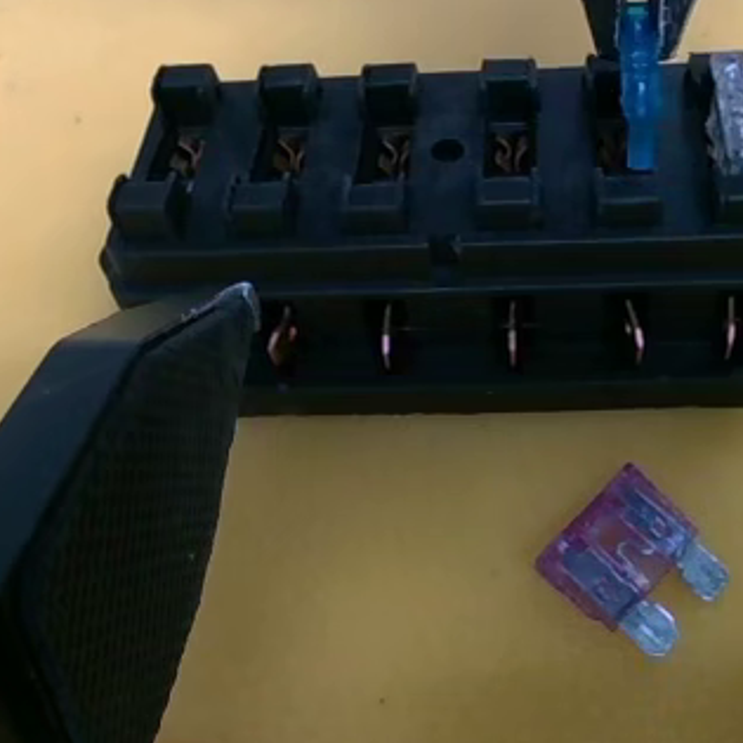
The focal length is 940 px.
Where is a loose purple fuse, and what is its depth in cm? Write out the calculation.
Pixel: (628, 557)
Endpoints: (587, 617), (687, 517)
Size in pixels = √((687 − 587)² + (617 − 517)²) = 141 px
Physical size ≈ 1.8 cm
Depth = focal length × physical size ÷ size in pixels = 940 × 1.8 ÷ 141 = 12.0 cm
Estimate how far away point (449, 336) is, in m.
0.129
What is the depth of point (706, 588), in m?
0.114
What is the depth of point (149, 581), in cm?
7.3
